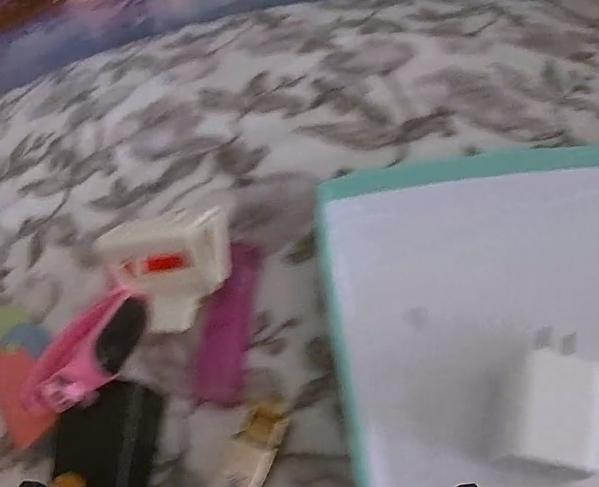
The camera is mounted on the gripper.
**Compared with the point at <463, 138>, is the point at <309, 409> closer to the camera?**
yes

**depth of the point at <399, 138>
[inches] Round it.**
11 inches

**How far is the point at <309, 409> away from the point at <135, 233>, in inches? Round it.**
4 inches

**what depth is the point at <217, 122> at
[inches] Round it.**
12 inches

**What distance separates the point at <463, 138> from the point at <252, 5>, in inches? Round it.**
10 inches

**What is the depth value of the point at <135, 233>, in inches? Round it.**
7 inches

